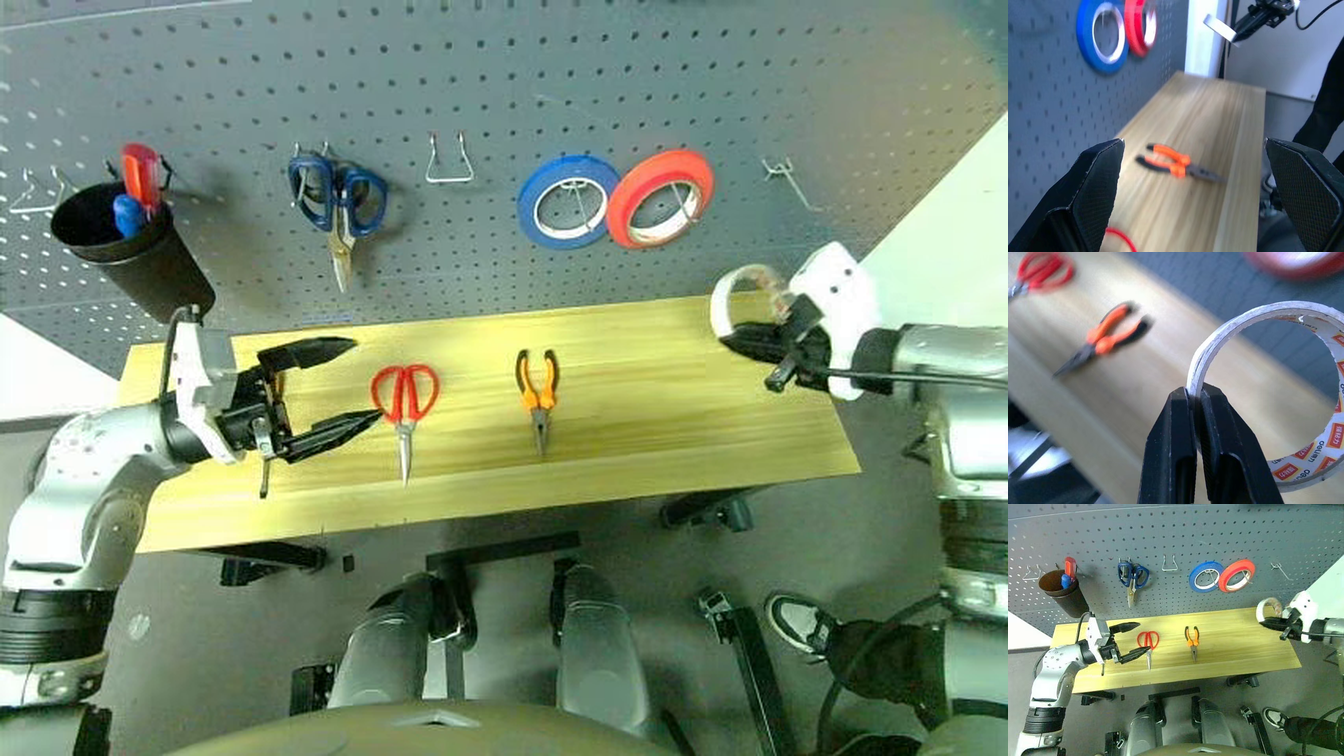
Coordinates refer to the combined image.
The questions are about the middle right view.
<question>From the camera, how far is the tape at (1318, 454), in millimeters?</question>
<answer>105 mm from the camera.</answer>
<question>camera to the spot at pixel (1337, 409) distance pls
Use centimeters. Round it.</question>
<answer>The spot at pixel (1337, 409) sits about 11 cm away.</answer>
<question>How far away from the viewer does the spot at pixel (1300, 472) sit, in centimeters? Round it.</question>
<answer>Depth: 10 cm.</answer>
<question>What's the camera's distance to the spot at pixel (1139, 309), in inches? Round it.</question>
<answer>13 in or so.</answer>
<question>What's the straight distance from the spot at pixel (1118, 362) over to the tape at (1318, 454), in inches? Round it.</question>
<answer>Just about 10 in.</answer>
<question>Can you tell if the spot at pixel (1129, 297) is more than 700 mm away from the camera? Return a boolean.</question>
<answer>false</answer>
